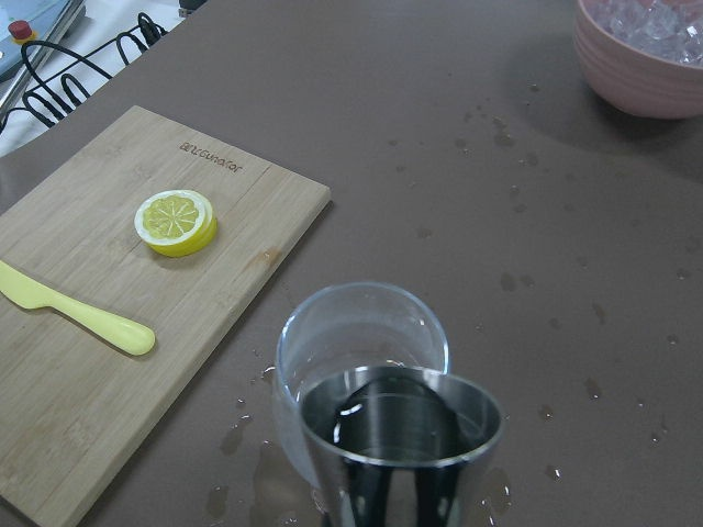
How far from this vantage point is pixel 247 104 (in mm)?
556

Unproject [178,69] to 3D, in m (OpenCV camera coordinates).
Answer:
(-0.201, -0.228, 0.591)

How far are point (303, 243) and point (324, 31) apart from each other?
324mm

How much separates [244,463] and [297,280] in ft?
0.493

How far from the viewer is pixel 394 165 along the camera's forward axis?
50.5cm

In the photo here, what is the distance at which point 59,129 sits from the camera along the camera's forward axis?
53.4 cm

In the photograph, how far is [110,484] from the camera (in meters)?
0.342

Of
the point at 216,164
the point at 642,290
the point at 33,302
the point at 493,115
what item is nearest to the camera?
the point at 33,302

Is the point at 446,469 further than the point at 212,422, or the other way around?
the point at 212,422

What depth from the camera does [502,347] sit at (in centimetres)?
39.5

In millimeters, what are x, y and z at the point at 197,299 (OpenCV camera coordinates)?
(-122, 26, 403)

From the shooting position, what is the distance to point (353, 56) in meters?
0.603

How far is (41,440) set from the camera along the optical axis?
13.47 inches

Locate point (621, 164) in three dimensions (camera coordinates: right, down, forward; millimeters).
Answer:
(265, -101, 503)

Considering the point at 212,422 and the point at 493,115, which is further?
the point at 493,115

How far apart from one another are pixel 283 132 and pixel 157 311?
0.769 feet

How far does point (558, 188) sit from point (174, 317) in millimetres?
364

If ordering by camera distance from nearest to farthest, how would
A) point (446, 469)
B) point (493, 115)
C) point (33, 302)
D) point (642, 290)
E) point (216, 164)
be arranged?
point (446, 469)
point (33, 302)
point (642, 290)
point (216, 164)
point (493, 115)

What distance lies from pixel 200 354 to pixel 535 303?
267 mm

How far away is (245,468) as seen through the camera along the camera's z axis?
0.347 meters

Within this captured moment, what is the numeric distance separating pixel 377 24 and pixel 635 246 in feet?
1.336

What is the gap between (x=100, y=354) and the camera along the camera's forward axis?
377 millimetres

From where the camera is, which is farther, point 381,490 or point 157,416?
point 157,416
